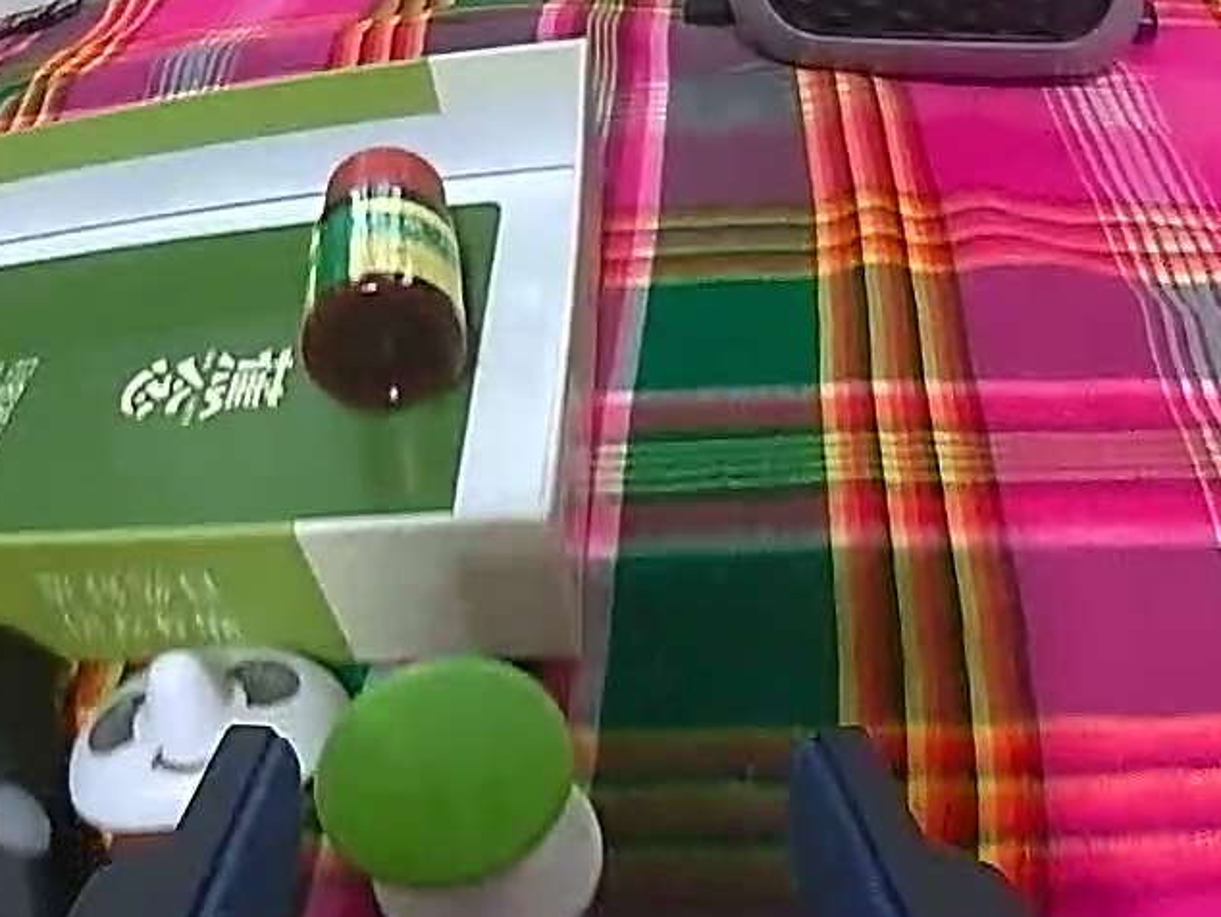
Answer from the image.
- Turn the image upside down: which of the green-topped mushroom toy at (472, 800) or the red-capped brown bottle at (386, 299) would now appear lower? Answer in JSON.
- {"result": "the red-capped brown bottle"}
- If this photo were turned upside down, which would then appear lower in it: the red-capped brown bottle at (386, 299) or the green-topped mushroom toy at (472, 800)? Answer in JSON.
- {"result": "the red-capped brown bottle"}
- Compared with the left side of the image, does the right side show more or less of the red-capped brown bottle at (386, 299)? Answer in JSON.
- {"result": "less"}
